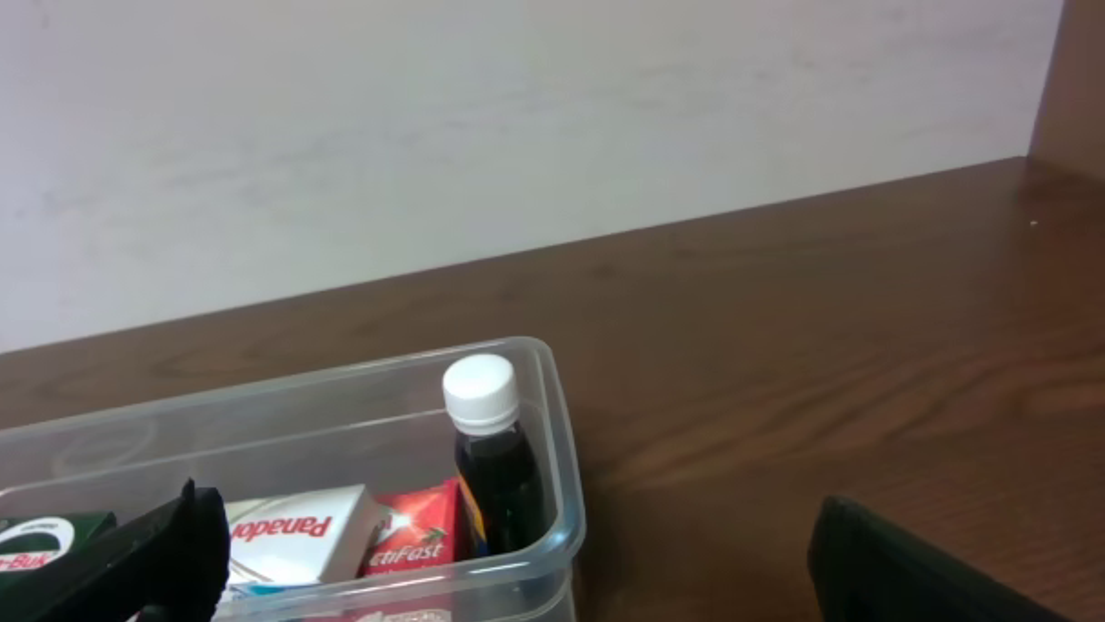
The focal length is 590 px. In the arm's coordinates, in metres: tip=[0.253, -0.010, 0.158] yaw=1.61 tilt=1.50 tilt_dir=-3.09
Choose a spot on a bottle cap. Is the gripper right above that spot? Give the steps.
Bottle cap: pixel (480, 393)
Going straight down, the gripper lands: below the image
Gap right in the image: about -0.025 m
Gap up in the image: about 0.112 m
Image right, in the arm's axes = (cos(yaw), sin(yaw)) = (cos(1.61), sin(1.61)) = (-0.039, 0.999)
Image up, in the arm's axes = (-sin(yaw), cos(yaw)) = (-0.999, -0.039)
Move = gap right * image right + gap up * image up = -0.025 * (-0.039, 0.999) + 0.112 * (-0.999, -0.039) = (-0.111, -0.029) m
Goal = tip + move = (0.253, -0.010) + (-0.111, -0.029) = (0.142, -0.039) m
Length of the move = sqrt((-0.111)^2 + (-0.029)^2) = 0.115 m
Lined up (within 0.02 m)? 0.115 >= 0.02, so no
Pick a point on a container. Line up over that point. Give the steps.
Container: pixel (344, 426)
Going straight down, the gripper lands: below the image
Gap right in the image: about -0.108 m
Gap up in the image: about 0.163 m
Image right, in the arm's axes = (cos(yaw), sin(yaw)) = (cos(1.61), sin(1.61)) = (-0.039, 0.999)
Image up, in the arm's axes = (-sin(yaw), cos(yaw)) = (-0.999, -0.039)
Move = gap right * image right + gap up * image up = -0.108 * (-0.039, 0.999) + 0.163 * (-0.999, -0.039) = (-0.159, -0.114) m
Goal = tip + move = (0.253, -0.010) + (-0.159, -0.114) = (0.094, -0.124) m
Length of the move = sqrt((-0.159)^2 + (-0.114)^2) = 0.196 m
Lined up before the move (within 0.02 m)? 0.196 >= 0.02, so no
